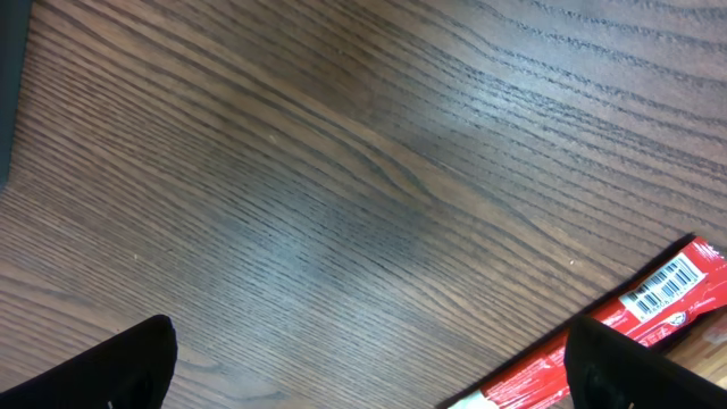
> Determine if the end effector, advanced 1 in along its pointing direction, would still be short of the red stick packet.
yes
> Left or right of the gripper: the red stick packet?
right
